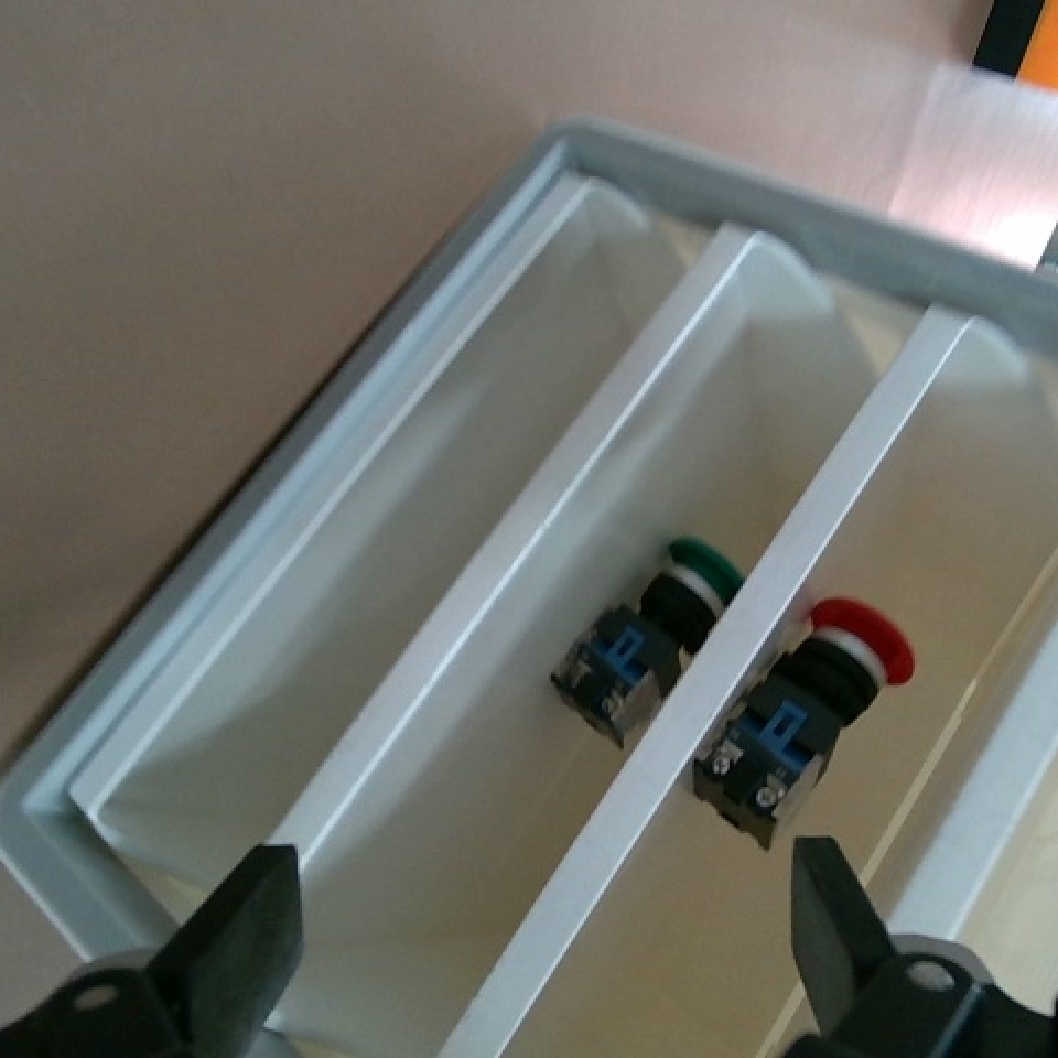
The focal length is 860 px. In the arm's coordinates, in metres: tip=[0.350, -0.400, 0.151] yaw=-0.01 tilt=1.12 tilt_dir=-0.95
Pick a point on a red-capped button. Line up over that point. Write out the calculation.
Red-capped button: at (818, 702)
Where the gripper would land: (101, 485)
Offset right in the image ≈ 0.104 m
Offset up in the image ≈ -0.074 m
Image right, in the arm's axes = (cos(yaw), sin(yaw)) = (cos(-0.01), sin(-0.01)) = (1.000, -0.010)
Image up, in the arm's axes = (-sin(yaw), cos(yaw)) = (0.010, 1.000)
Move = offset right × image right + offset up × image up = 0.104 × (1.000, -0.010) + (-0.074) × (0.010, 1.000) = (0.103, -0.075) m
Goal = tip + move = (0.350, -0.400) + (0.103, -0.075) = (0.453, -0.475) m
Length of the move = √(0.103² + (-0.075)²) = 0.127 m
Lined up to begin with (within 0.02 m)? 0.127 ≥ 0.02, so no
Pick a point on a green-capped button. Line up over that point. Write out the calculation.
Green-capped button: at (653, 629)
Where the gripper would land: (101, 485)
Offset right in the image ≈ 0.113 m
Offset up in the image ≈ -0.110 m
Image right, in the arm's axes = (cos(yaw), sin(yaw)) = (cos(-0.01), sin(-0.01)) = (1.000, -0.010)
Image up, in the arm's axes = (-sin(yaw), cos(yaw)) = (0.010, 1.000)
Move = offset right × image right + offset up × image up = 0.113 × (1.000, -0.010) + (-0.110) × (0.010, 1.000) = (0.112, -0.111) m
Goal = tip + move = (0.350, -0.400) + (0.112, -0.111) = (0.462, -0.511) m
Length of the move = √(0.112² + (-0.111)²) = 0.158 m
Lined up to begin with (within 0.02 m)? 0.158 ≥ 0.02, so no
